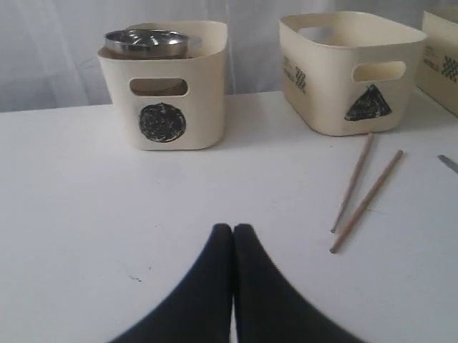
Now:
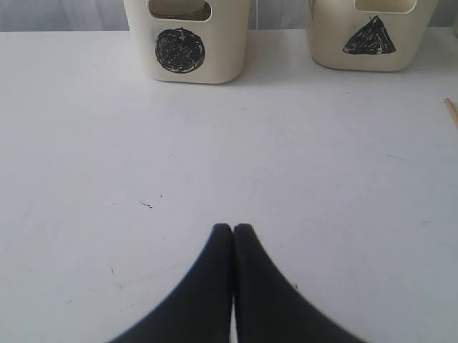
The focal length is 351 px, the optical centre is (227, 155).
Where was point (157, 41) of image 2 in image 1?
[140, 116]
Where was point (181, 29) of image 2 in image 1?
[162, 104]
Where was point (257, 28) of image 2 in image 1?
[235, 92]
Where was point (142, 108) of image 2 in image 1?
[129, 179]
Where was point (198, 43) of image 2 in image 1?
[179, 115]
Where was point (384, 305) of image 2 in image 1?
out of view
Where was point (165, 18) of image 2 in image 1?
[146, 95]
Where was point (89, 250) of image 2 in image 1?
[78, 334]
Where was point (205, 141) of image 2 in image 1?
[190, 207]
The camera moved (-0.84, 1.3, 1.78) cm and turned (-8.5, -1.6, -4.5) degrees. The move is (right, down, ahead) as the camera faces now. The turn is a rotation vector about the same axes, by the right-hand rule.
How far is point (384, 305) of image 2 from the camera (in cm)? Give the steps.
Match in image 1: out of view, so can't triangulate
Estimated depth ~ 25.7 cm
